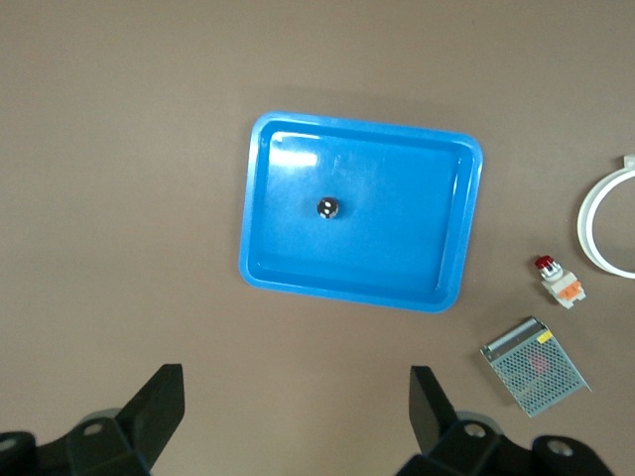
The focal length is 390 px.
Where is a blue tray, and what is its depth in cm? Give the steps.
Pixel: (402, 182)
Edge pixels: (245, 197), (471, 226)
Size in the image = sqrt((471 - 245)^2 + (226 - 197)^2) = 228 px
Actual size ≈ 33.2 cm
Distance = focal length * actual size / size in the image = 390 * 33.2 / 228 = 56.8 cm
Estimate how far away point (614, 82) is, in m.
0.540
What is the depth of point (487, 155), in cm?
56.6
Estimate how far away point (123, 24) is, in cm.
57.1
